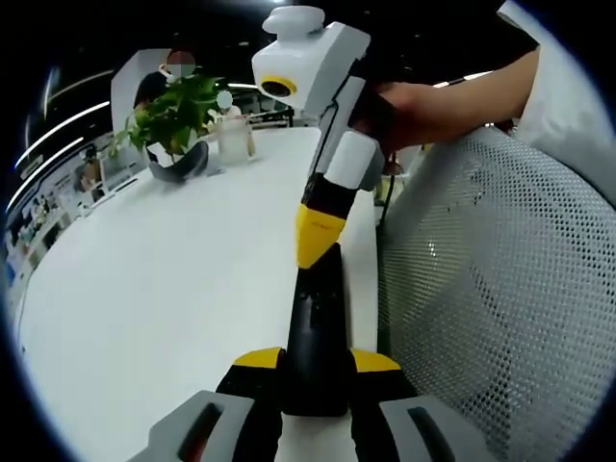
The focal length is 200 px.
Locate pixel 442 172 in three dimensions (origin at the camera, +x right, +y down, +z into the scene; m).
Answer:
(0.113, -0.068, 0.152)

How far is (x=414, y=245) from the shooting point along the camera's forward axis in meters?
0.166

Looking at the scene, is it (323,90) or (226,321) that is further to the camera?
(226,321)

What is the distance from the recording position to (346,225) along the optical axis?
25.0cm

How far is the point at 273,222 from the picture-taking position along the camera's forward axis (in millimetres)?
257

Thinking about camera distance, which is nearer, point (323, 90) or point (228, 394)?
point (228, 394)

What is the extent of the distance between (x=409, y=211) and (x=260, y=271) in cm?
15.9

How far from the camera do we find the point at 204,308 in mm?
153

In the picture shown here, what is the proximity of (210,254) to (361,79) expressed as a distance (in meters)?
0.219

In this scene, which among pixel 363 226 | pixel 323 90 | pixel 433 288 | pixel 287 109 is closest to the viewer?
pixel 323 90

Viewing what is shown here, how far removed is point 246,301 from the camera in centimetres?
16.2

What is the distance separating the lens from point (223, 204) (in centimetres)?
30.6

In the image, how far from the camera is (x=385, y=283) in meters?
0.187

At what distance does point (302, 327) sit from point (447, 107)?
0.652 feet

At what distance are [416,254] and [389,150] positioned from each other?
0.090 metres

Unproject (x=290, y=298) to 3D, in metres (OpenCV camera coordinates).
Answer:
(-0.023, 0.043, 0.166)

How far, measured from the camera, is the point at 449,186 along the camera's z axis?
0.141 metres

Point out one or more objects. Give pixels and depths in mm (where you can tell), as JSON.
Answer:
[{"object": "black remote control", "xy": [313, 322], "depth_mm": 121}, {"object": "potted plant", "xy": [173, 115], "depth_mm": 339}, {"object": "white table", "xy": [173, 279], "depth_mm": 177}, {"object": "clear jar", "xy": [234, 135]}]
